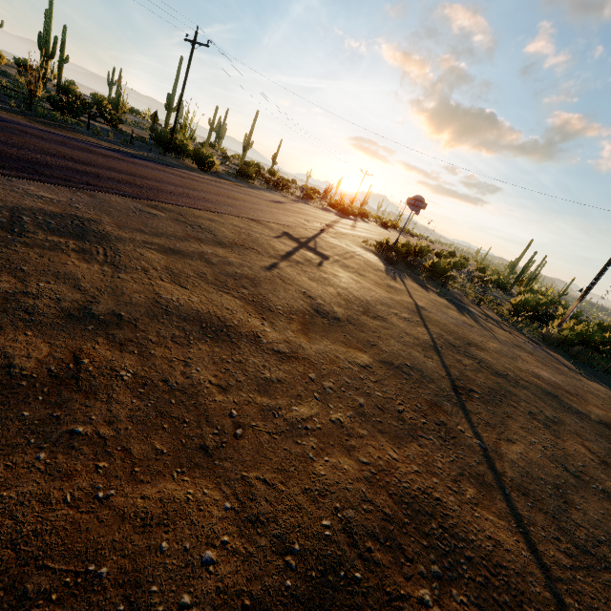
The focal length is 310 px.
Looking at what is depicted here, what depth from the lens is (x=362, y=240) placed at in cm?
2647

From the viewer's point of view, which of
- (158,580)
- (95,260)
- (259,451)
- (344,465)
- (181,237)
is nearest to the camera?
(158,580)

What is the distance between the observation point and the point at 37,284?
3963 millimetres

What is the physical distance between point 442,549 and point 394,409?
2.15 m

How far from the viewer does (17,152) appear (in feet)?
27.0

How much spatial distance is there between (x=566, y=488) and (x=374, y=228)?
1935 inches

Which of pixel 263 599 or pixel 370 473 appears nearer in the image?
pixel 263 599

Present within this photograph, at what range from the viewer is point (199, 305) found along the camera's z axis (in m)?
5.26

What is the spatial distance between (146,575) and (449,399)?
5948 millimetres

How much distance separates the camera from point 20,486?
2168mm

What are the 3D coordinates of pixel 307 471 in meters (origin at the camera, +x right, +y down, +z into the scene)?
(0.03, 1.84, 3.39)

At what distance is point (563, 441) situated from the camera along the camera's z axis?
685cm

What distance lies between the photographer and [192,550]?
2295mm

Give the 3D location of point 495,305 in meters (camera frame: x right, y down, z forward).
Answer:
(14.22, -0.04, 22.92)

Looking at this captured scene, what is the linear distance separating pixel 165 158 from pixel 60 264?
798 inches

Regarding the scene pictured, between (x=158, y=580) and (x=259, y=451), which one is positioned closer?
(x=158, y=580)

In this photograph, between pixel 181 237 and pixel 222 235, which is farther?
pixel 222 235

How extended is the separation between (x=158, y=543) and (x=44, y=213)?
629cm

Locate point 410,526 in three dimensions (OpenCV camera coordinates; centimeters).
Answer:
(113, 240, 331)

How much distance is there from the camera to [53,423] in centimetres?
264

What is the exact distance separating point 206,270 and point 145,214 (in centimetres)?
322

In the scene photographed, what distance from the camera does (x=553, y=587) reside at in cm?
339

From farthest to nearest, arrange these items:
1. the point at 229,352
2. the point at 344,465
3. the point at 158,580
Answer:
the point at 229,352
the point at 344,465
the point at 158,580
